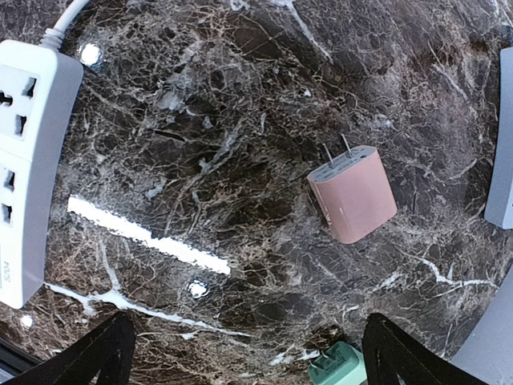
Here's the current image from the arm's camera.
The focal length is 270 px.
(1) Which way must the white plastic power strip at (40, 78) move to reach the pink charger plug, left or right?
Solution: Right.
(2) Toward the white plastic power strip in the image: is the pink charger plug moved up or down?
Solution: Up.
